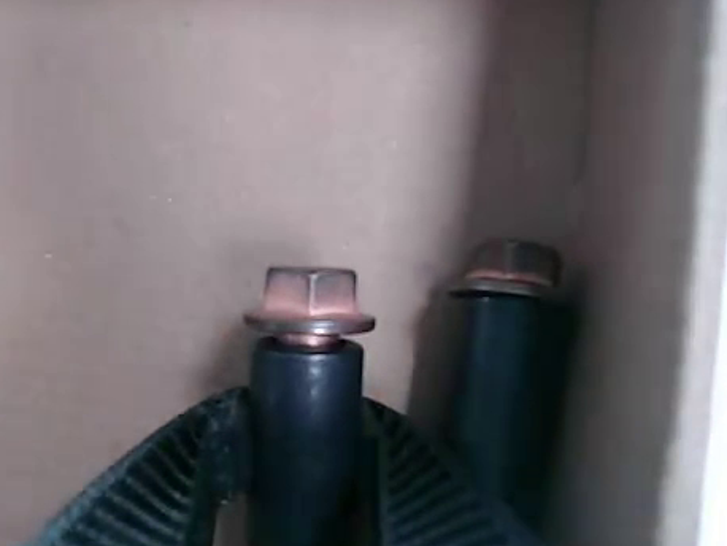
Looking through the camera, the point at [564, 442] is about 140 mm away.
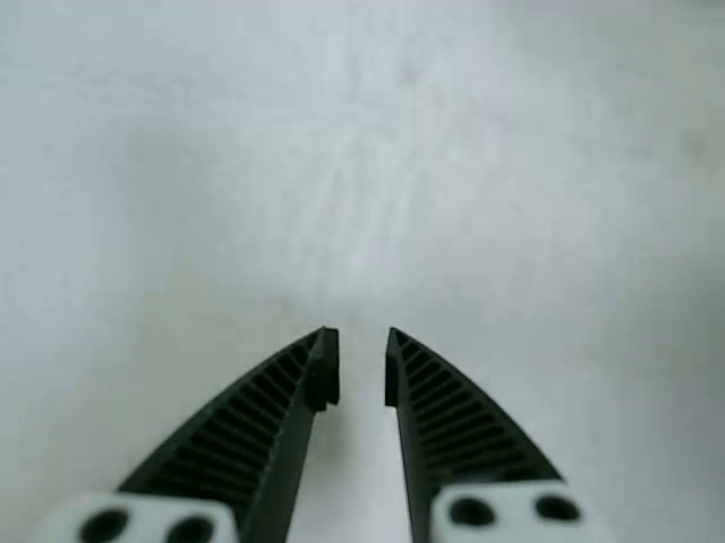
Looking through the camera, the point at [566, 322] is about 145 mm away.
